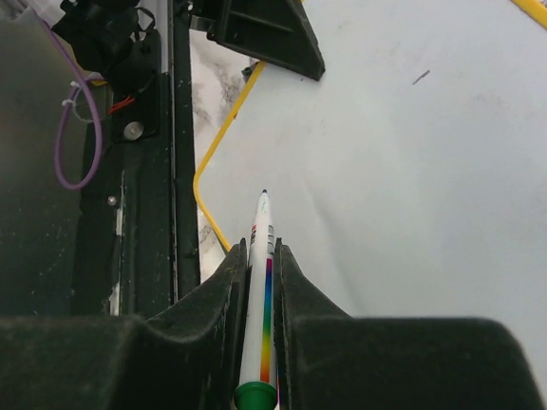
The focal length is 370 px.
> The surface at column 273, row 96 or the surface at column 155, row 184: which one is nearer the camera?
surface at column 273, row 96
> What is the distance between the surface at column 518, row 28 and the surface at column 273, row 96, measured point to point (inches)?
6.3
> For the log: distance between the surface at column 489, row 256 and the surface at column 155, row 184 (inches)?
15.1
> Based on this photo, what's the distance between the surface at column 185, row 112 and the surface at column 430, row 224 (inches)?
15.3
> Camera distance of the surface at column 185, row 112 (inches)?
20.2
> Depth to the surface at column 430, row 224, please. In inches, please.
8.6
